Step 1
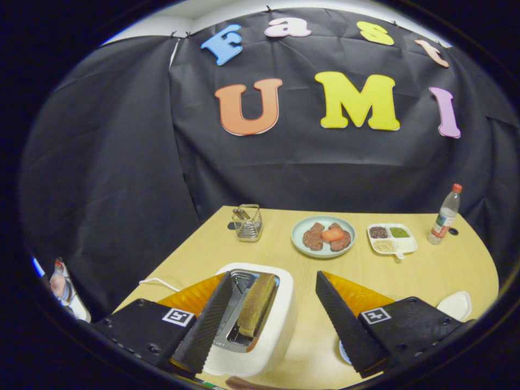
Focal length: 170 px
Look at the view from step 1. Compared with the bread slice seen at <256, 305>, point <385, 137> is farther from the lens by 43cm.
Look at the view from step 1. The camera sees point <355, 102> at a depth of 55cm.
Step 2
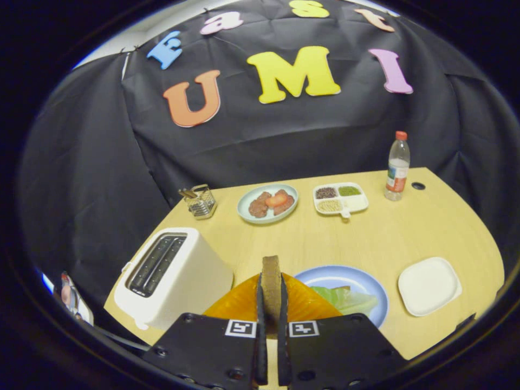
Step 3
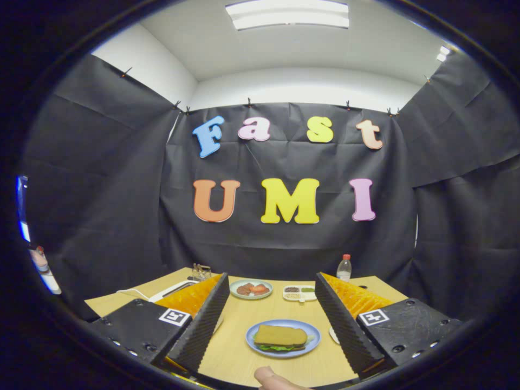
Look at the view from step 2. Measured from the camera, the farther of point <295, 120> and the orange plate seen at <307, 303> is point <295, 120>.
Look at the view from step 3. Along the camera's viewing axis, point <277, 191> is 109cm out.
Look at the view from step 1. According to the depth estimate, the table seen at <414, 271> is 28cm from the camera.
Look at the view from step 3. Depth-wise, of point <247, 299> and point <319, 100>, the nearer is point <247, 299>.
